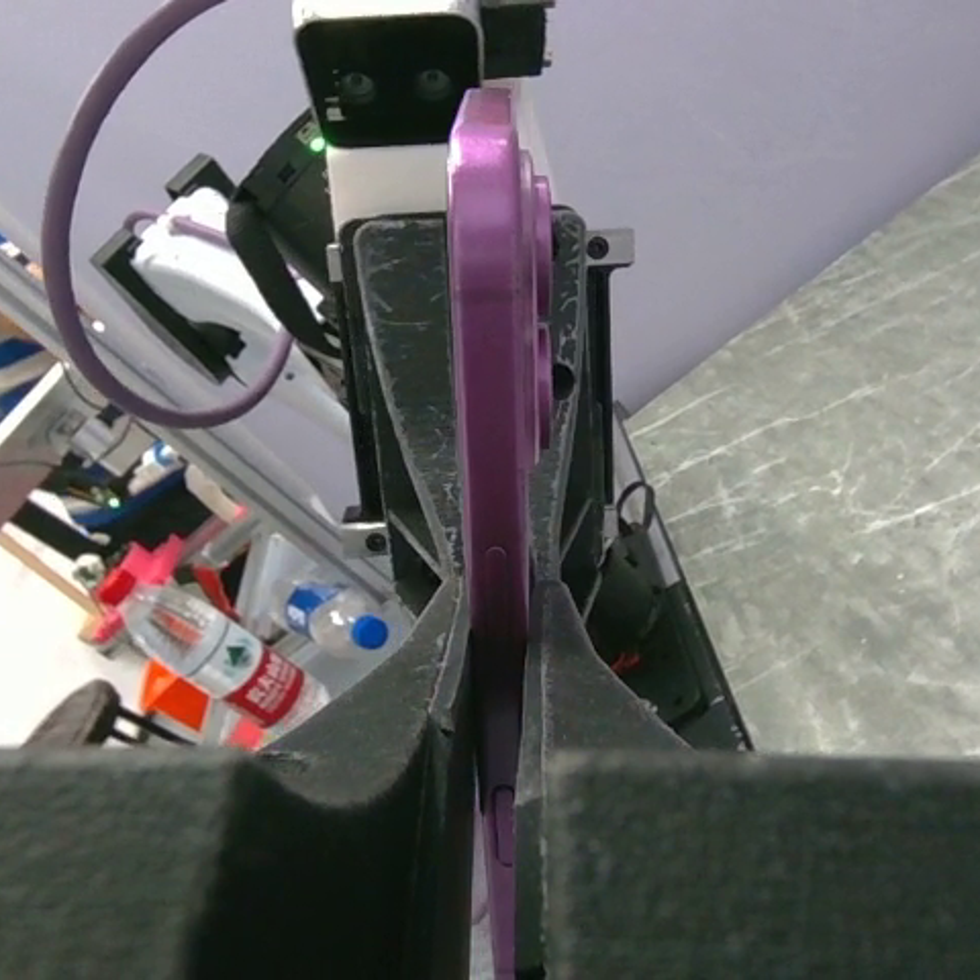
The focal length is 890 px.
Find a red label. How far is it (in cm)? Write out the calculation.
Location: (266, 695)
Endpoints: (250, 716), (290, 662)
Apparent size = √((290 − 250)² + (716 − 662)²) = 67 px
Actual size ≈ 5.8 cm
Distance = focal length × actual size / apparent size = 890 × 5.8 / 67 = 77.0 cm
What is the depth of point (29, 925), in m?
0.030
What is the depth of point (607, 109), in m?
0.726
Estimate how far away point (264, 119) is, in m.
0.724
